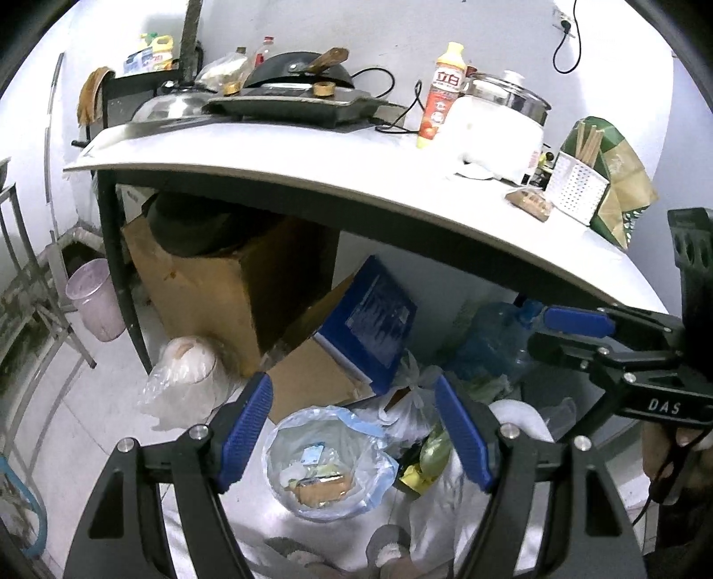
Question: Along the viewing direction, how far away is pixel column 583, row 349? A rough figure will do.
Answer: 11 centimeters

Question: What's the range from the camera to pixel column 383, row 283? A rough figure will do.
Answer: 62 centimeters

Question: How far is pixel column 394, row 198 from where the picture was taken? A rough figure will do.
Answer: 21 centimeters

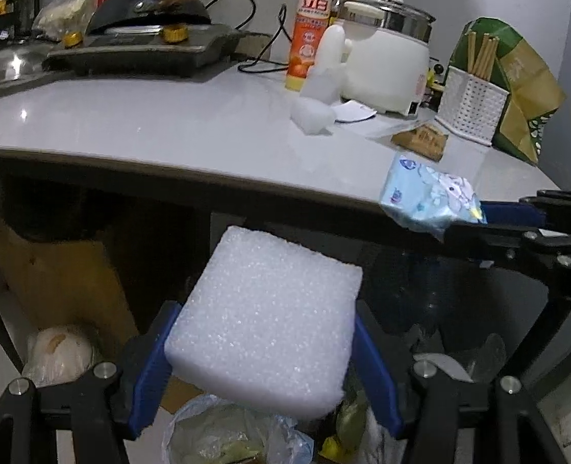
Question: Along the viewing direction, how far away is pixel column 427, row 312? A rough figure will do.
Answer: 70 centimeters

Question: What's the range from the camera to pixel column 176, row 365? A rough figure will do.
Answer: 8 centimeters

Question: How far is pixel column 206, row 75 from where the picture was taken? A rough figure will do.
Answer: 51 centimeters

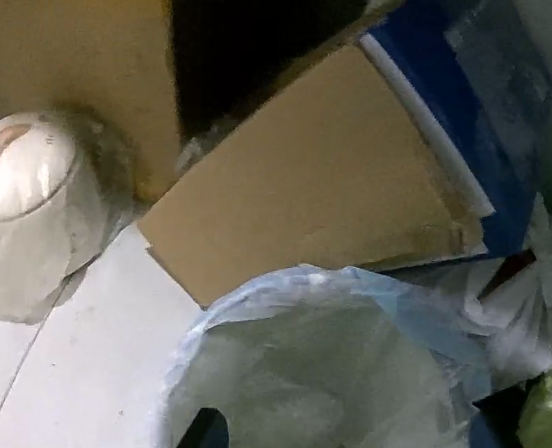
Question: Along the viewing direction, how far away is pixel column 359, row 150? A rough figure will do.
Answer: 25 centimeters

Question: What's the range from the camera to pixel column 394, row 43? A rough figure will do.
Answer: 21 centimeters

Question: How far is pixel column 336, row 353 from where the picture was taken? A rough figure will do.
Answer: 39 centimeters

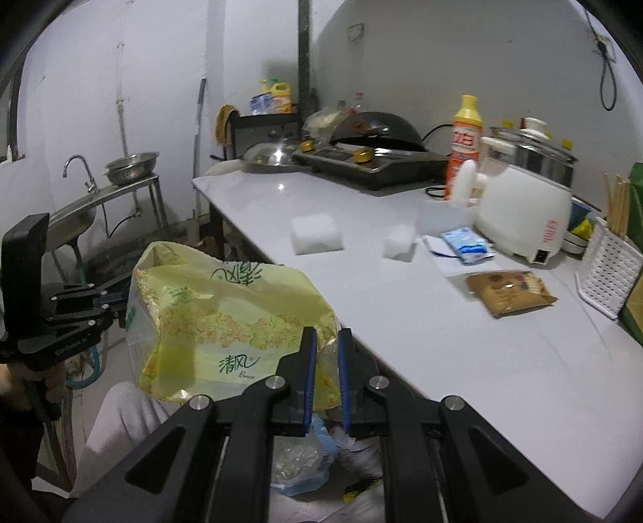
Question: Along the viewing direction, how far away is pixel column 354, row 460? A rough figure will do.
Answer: 46 centimeters

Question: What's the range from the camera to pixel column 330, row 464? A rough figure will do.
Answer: 42 centimeters

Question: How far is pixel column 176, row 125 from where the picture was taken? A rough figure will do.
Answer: 115 centimeters

